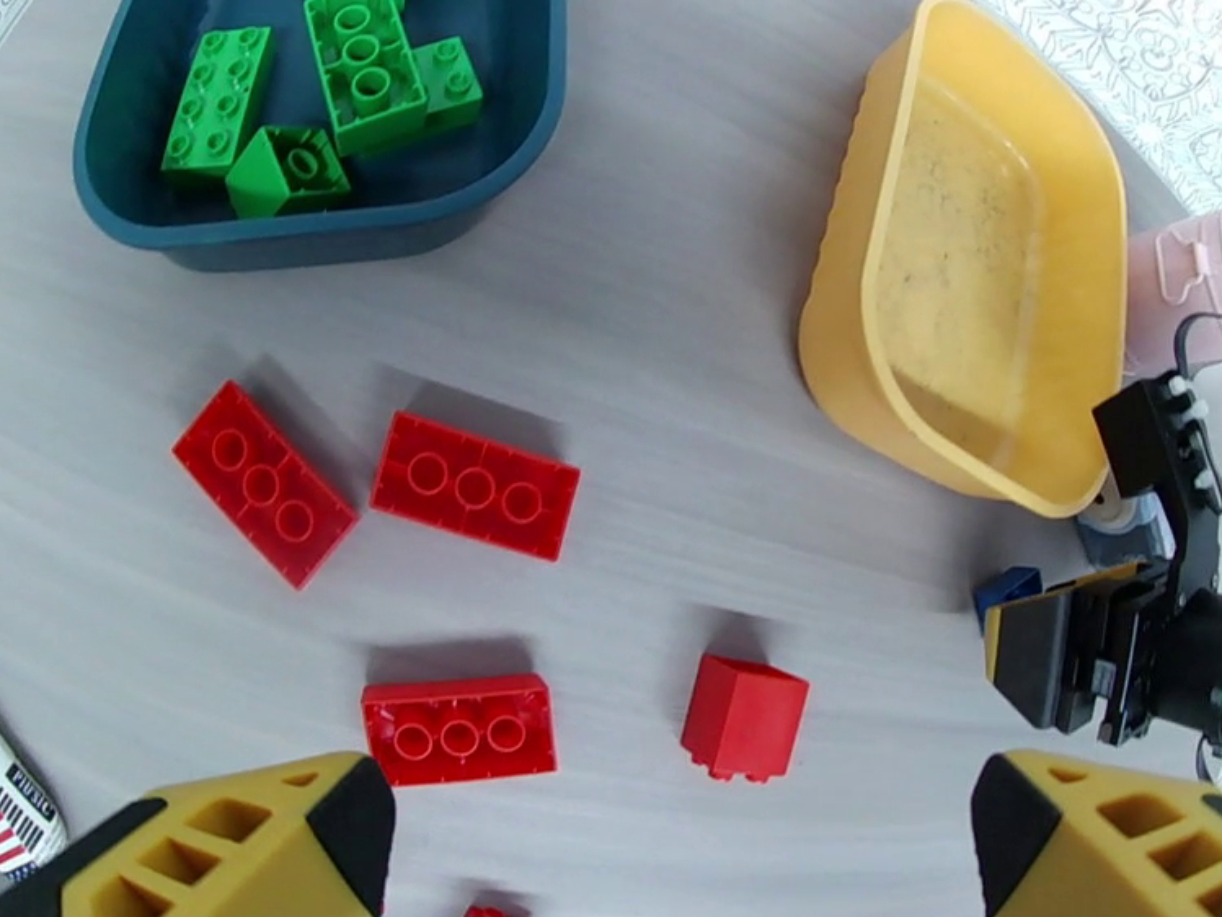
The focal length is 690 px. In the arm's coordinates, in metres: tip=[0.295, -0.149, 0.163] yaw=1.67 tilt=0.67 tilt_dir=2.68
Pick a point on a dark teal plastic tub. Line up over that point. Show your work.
Dark teal plastic tub: pixel (428, 214)
Where the gripper would land: (493, 648)
Error right in the image ≈ -0.034 m
Error up in the image ≈ 0.125 m
Image right, in the arm's axes = (cos(yaw), sin(yaw)) = (cos(1.67), sin(1.67)) = (-0.099, 0.995)
Image up, in the arm's axes = (-sin(yaw), cos(yaw)) = (-0.995, -0.099)
Move = error right × image right + error up × image up = -0.034 × (-0.099, 0.995) + 0.125 × (-0.995, -0.099) = (-0.121, -0.046) m
Goal = tip + move = (0.295, -0.149) + (-0.121, -0.046) = (0.174, -0.195) m
Distance to move = √((-0.121)² + (-0.046)²) = 0.129 m
Lined up before the move (within 0.02 m)? 0.129 ≥ 0.02, so no
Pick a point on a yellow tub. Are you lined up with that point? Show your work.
Yellow tub: pixel (963, 325)
Where the gripper would land: (493, 648)
Error right in the image ≈ 0.224 m
Error up in the image ≈ 0.143 m
Image right, in the arm's axes = (cos(yaw), sin(yaw)) = (cos(1.67), sin(1.67)) = (-0.099, 0.995)
Image up, in the arm's axes = (-sin(yaw), cos(yaw)) = (-0.995, -0.099)
Move = error right × image right + error up × image up = 0.224 × (-0.099, 0.995) + 0.143 × (-0.995, -0.099) = (-0.164, 0.209) m
Goal = tip + move = (0.295, -0.149) + (-0.164, 0.209) = (0.131, 0.060) m
Distance to move = √((-0.164)² + 0.209²) = 0.266 m
Lined up (within 0.02 m)? 0.266 ≥ 0.02, so no
